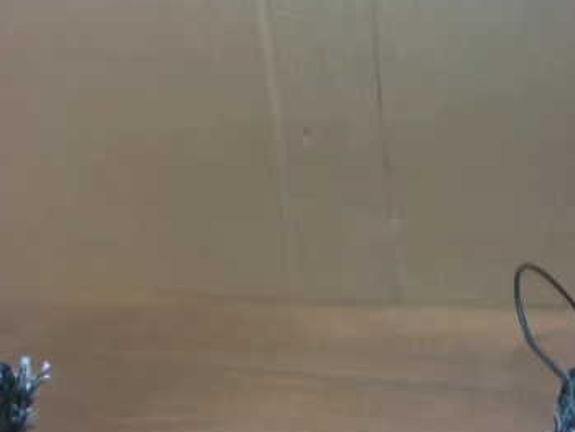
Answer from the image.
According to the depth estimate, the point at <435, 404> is 48.6 cm from the camera.
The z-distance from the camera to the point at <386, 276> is 68.2 cm.
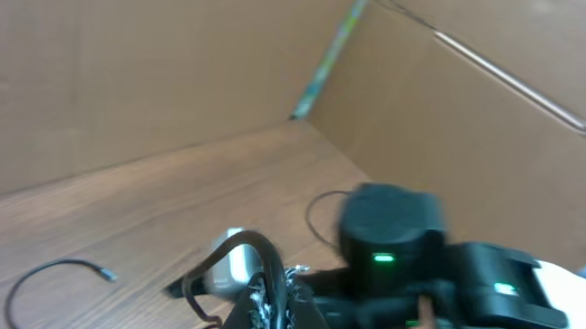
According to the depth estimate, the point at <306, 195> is 95.4 cm from the camera.
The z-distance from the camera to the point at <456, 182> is 97.8 cm.
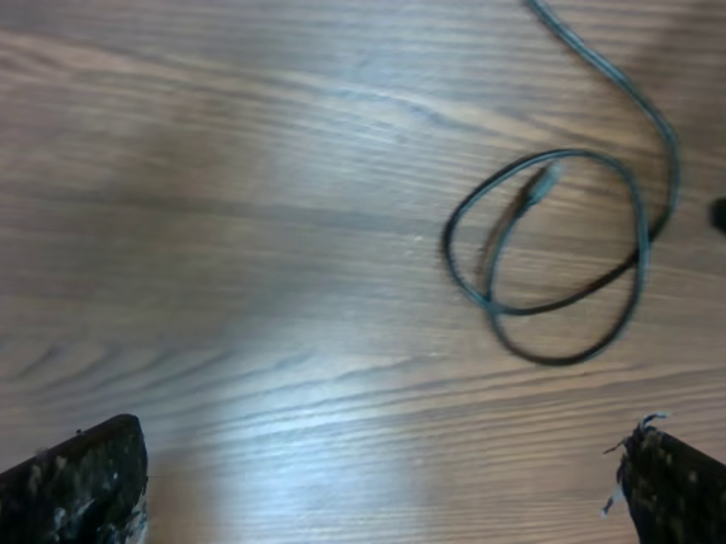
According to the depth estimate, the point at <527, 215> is 31.4 cm from the camera.
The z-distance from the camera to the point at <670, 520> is 7.9 cm.
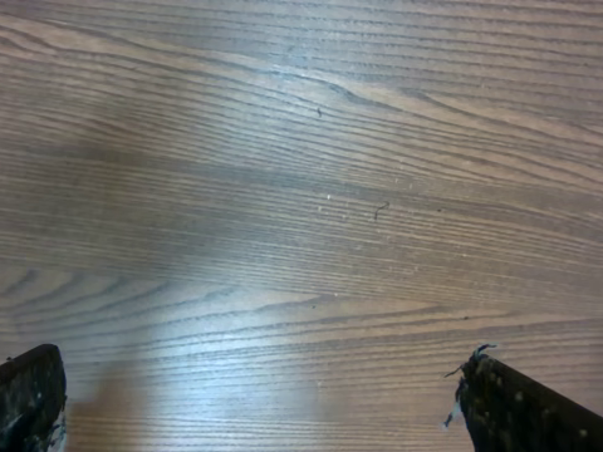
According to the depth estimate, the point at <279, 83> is 27.6 cm from the camera.
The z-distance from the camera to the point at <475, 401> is 9.4 cm.
